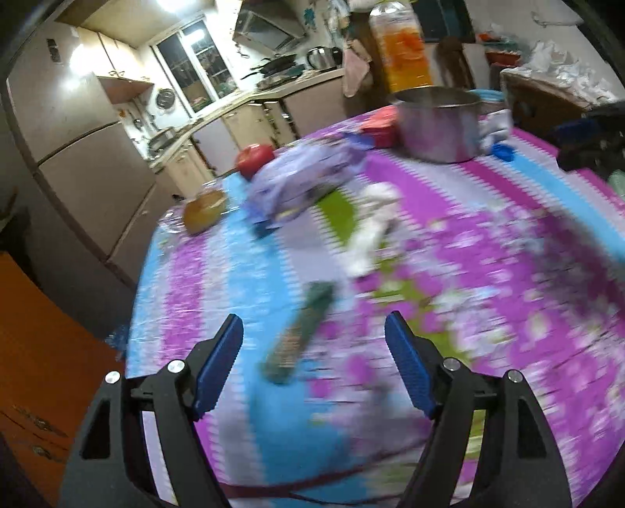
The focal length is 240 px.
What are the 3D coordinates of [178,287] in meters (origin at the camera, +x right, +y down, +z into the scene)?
(-0.197, 0.042, 0.303)

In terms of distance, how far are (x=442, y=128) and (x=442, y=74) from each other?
4.972ft

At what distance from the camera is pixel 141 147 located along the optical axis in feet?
6.282

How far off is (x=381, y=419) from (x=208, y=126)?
298.3 centimetres

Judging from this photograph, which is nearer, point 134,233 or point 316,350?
point 316,350

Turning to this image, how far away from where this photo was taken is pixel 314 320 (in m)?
0.186

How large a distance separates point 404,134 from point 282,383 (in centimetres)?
34.3

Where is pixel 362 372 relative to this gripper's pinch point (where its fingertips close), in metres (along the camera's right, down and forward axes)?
(0.035, 0.048, 0.029)

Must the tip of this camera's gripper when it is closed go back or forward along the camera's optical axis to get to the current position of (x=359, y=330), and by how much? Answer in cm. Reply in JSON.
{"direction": "forward", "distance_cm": 5.1}

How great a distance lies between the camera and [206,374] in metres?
0.072

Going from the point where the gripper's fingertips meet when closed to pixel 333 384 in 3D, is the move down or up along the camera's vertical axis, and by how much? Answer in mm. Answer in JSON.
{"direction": "down", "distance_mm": 58}

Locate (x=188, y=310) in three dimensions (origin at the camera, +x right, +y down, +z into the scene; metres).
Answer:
(-0.159, 0.064, 0.265)

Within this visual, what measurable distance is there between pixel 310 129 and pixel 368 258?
1431 millimetres

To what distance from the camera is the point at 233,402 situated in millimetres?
171

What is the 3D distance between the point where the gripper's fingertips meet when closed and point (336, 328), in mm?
66

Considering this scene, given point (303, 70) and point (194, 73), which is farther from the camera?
point (194, 73)

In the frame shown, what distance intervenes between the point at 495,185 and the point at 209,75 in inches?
139.11

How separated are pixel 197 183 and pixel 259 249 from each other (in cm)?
174.7

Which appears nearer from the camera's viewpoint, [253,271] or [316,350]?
[316,350]

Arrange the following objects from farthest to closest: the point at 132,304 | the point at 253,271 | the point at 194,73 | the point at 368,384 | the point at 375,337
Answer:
the point at 194,73, the point at 132,304, the point at 253,271, the point at 375,337, the point at 368,384

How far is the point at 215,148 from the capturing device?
8.048 ft

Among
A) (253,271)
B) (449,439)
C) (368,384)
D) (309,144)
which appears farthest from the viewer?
(309,144)

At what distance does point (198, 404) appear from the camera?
0.060m

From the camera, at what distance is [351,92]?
3.810ft

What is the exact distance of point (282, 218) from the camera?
0.299m

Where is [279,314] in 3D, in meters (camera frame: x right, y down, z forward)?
(-0.034, 0.052, 0.218)

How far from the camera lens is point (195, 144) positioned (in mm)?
2329
